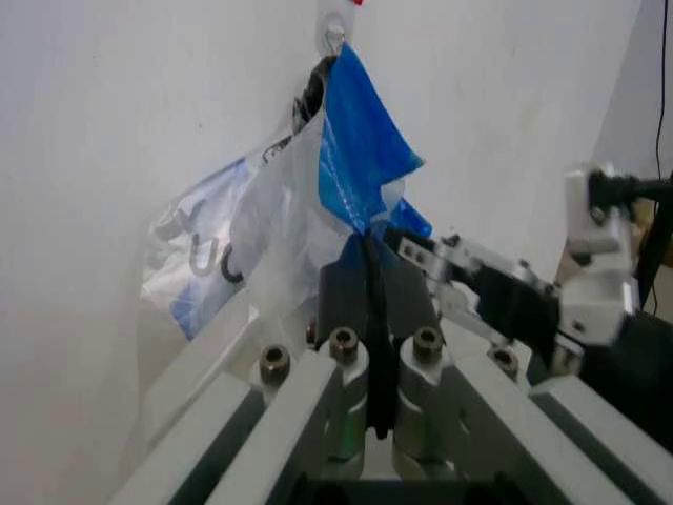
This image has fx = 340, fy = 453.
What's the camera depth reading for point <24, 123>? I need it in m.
Seen from the camera, point <24, 123> lies at a depth of 0.277 meters.
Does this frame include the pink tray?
No.
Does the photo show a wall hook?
Yes.
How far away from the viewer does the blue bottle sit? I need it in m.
No blue bottle in view, so I can't say.
